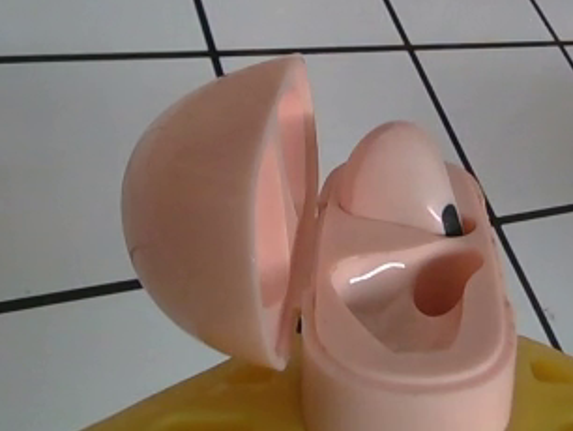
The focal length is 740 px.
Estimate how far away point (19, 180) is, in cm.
25.3
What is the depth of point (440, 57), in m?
0.37
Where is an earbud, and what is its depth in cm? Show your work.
Location: (392, 178)
Edge pixels: (346, 161), (450, 184)
Size in the image = sqrt((450 - 346)^2 + (184 - 161)^2) = 107 px
Physical size ≈ 1.2 cm
Distance = focal length * physical size / size in the image = 740 * 1.2 / 107 = 8.3 cm
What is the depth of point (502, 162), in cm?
34.4
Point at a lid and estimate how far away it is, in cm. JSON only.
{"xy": [218, 207], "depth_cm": 6.4}
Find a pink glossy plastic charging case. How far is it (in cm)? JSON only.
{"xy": [388, 268], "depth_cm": 7.8}
